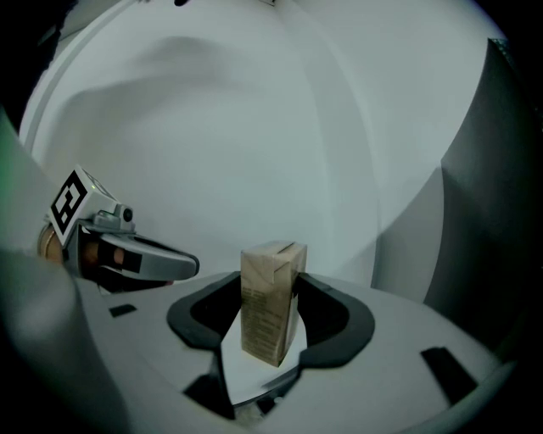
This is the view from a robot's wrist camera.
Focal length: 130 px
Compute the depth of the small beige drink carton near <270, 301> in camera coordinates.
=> approximately 9.3 cm
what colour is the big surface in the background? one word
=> white
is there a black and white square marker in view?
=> yes, on the left
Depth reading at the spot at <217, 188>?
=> approximately 24.7 cm
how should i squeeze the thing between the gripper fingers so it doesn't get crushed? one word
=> gently
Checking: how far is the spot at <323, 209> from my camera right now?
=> approximately 39.7 cm
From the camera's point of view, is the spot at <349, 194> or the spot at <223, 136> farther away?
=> the spot at <349, 194>
